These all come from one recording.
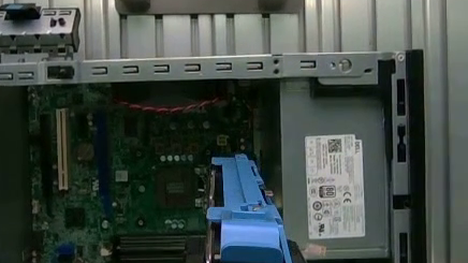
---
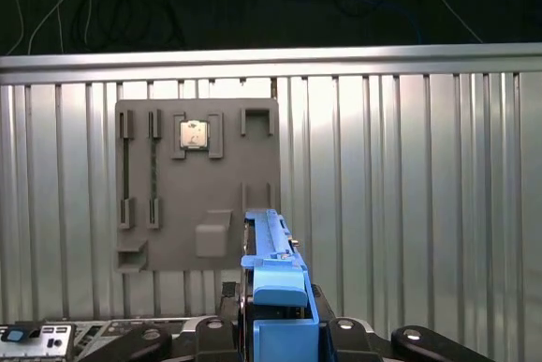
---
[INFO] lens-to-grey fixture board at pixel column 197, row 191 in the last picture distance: 47.0 cm
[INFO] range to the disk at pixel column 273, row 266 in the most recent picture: 13.4 cm
